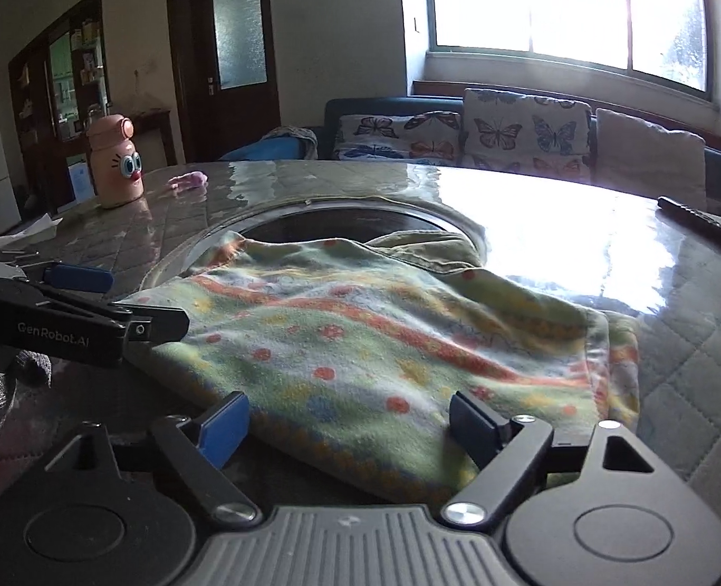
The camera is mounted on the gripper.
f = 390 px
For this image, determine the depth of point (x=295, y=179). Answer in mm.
566mm.

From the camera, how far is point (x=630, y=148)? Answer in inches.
53.3in.

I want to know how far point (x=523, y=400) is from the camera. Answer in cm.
15.5cm.

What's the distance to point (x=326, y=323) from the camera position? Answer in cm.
20.2cm.

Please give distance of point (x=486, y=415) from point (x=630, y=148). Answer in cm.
183.3cm.

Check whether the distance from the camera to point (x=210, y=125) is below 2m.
No.

